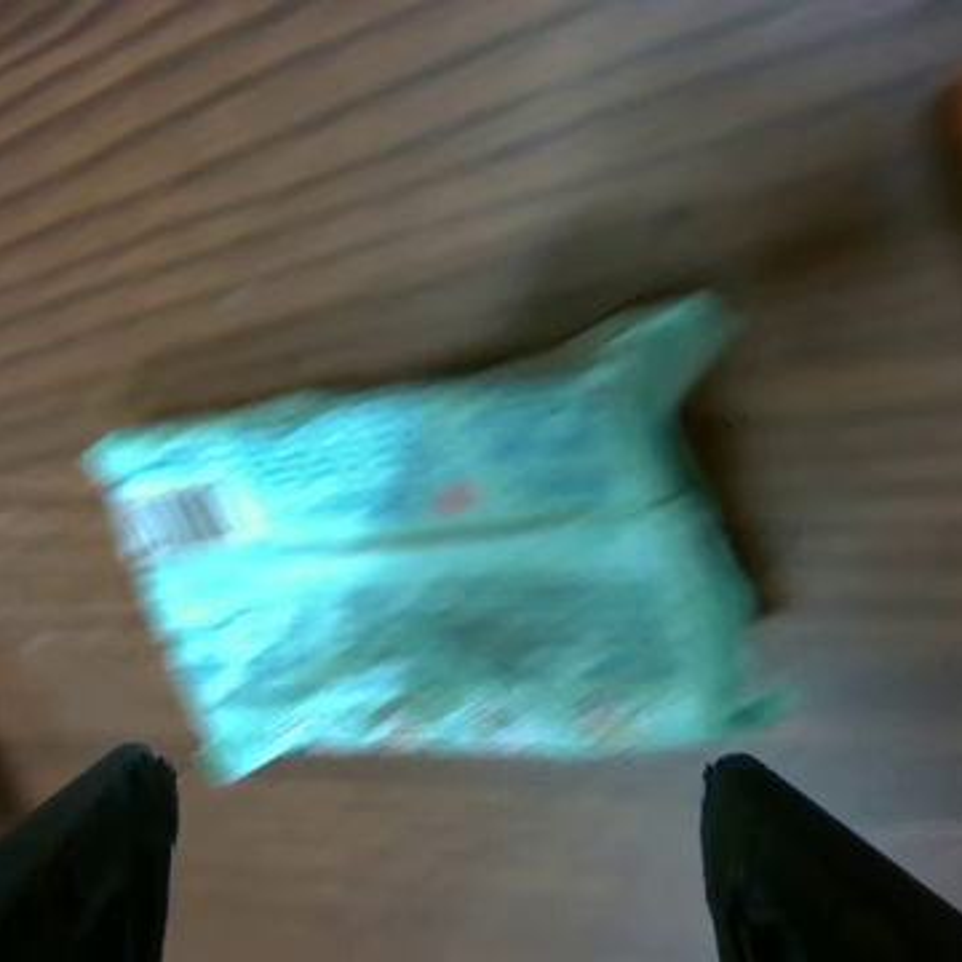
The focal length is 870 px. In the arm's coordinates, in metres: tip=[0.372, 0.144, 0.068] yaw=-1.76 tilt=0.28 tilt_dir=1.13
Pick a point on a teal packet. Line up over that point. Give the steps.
Teal packet: at (439, 575)
Where the gripper would land: (541, 585)
Error right in the image ≈ -0.018 m
Error up in the image ≈ -0.001 m
Image right, in the arm's axes = (cos(yaw), sin(yaw)) = (cos(-1.76), sin(-1.76)) = (-0.188, -0.982)
Image up, in the arm's axes = (-sin(yaw), cos(yaw)) = (0.982, -0.188)
Move = error right × image right + error up × image up = -0.018 × (-0.188, -0.982) + (-0.001) × (0.982, -0.188) = (0.002, 0.018) m
New position = tip + move = (0.372, 0.144) + (0.002, 0.018) = (0.374, 0.162) m
Distance to move = √(0.002² + 0.018²) = 0.018 m
Already lined up (within 0.02 m)? 0.018 < 0.02, so yes
